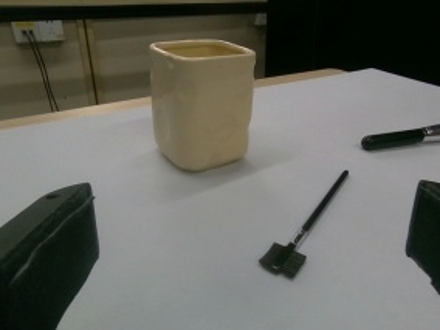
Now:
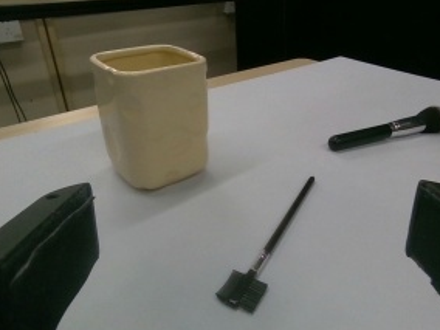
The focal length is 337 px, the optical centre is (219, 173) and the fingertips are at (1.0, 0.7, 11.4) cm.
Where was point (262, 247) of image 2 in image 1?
[300, 226]
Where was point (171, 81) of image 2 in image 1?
[224, 69]
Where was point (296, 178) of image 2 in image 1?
[331, 171]
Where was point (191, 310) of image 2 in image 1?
[235, 272]
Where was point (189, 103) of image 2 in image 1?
[238, 91]
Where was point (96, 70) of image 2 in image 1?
[155, 56]
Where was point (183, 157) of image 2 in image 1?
[227, 143]
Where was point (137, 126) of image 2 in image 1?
[189, 108]
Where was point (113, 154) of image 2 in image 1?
[161, 136]
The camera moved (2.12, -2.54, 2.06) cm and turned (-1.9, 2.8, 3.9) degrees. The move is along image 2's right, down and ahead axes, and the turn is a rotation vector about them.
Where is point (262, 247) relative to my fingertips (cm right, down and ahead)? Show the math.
In image 1: (300, 226)
Lens distortion: small
Without the rotation = (300, 226) rotated by (1.9, -2.8, -3.9) degrees = (285, 209)
Disparity in y = 209 − 247 = -38 px
Pixels from centre = 209 − 173 = 36 px
Depth = (focal length × move down − pixels from centre × move ahead) ÷ disparity = (337 × (-2.54) − 36 × 2.06) ÷ (-38) = (-855.98 − 74.16) ÷ (-38) = -930.14 ÷ (-38) = 24.5 cm
Right of the camera = (x − centre x) × depth ÷ focal length = (262 − 219) × 24.5 ÷ 337 = 3.1 cm
Down from the camera = (y − centre y) × depth ÷ focal length = (247 − 173) × 24.5 ÷ 337 = 5.4 cm
Offset = (right, down, depth) − fingertips = (3.1, 5.4, 24.5) − (1.0, 0.7, 11.4) = (2.1, 4.7, 13.1) cm
Would closing now pinch that exact spot? no
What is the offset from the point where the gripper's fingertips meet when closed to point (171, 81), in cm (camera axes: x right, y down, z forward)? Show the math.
In image 1: (224, 69)
Lens distortion: small
Without the rotation = (224, 69) rotated by (1.9, -2.8, -3.9) degrees = (200, 57)
Disparity in x = 200 − 171 = 29 px
Pixels from centre = 200 − 219 = -19 px
Depth = (focal length × move right − pixels from centre × move ahead) ÷ disparity = (337 × 2.12 − (-19) × 2.06) ÷ 29 = (714.44 − (-39.14)) ÷ 29 = 753.58 ÷ 29 = 26.0 cm
Right of the camera = (x − centre x) × depth ÷ focal length = (171 − 219) × 26.0 ÷ 337 = -3.7 cm
Down from the camera = (y − centre y) × depth ÷ focal length = (81 − 173) × 26.0 ÷ 337 = -7.1 cm
Offset = (right, down, depth) − fingertips = (-3.7, -7.1, 26.0) − (1.0, 0.7, 11.4) = (-4.7, -7.8, 14.6) cm
Would closing now pinch that exact spot? no
